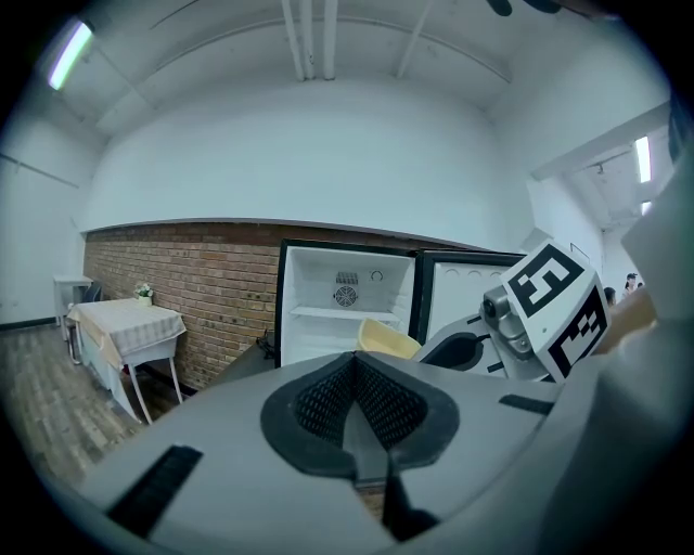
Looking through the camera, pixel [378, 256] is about 477 mm away.
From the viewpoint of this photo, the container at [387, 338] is 308 mm away.
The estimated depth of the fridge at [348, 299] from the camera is 667 mm.
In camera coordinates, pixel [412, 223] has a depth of 924 mm.
